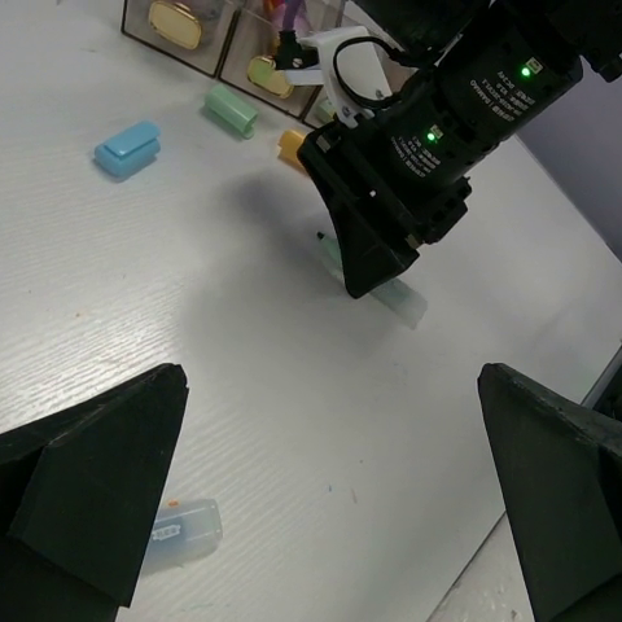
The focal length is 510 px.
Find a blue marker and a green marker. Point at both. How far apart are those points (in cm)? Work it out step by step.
Blue marker: pixel (127, 147), depth ≈ 32.5 cm
Green marker: pixel (230, 110), depth ≈ 39.1 cm
Gap in the image plane ≈ 7.1 cm
Depth gap = 39.1 - 32.5 = 6.6 cm
Total distance = √(gap in the image plane² + depth gap²) = √(7.1² + 6.6²) = 9.7 cm
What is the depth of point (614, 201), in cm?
65.3
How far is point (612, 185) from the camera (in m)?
0.65
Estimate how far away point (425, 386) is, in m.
0.37
